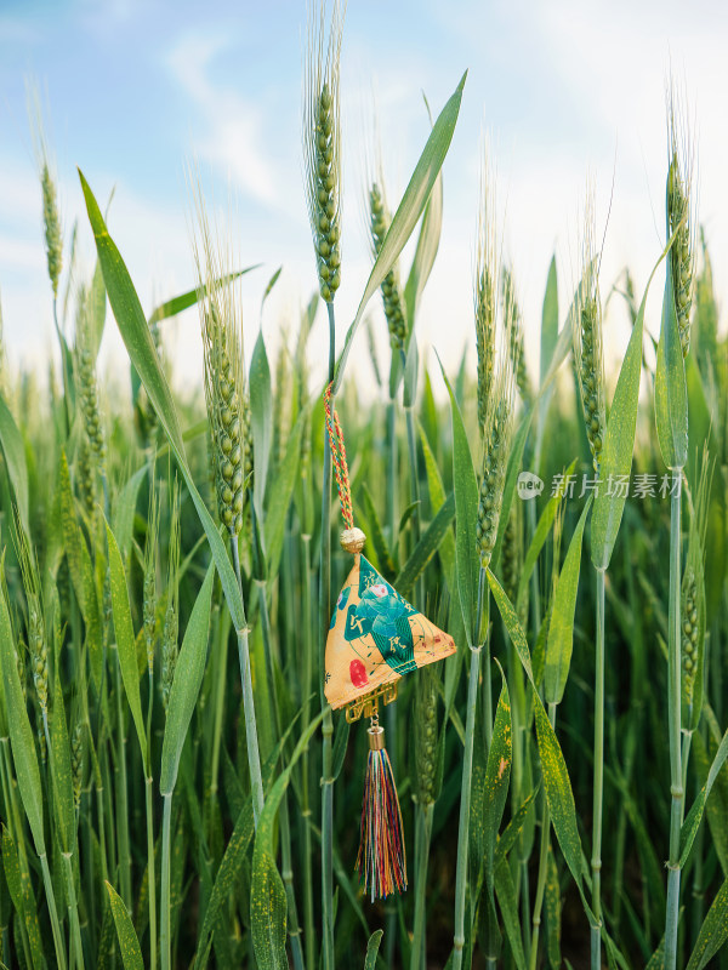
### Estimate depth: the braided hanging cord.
Roughly 430 mm.

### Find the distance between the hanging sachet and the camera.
413 mm or so.

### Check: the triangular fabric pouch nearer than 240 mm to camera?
Nope.

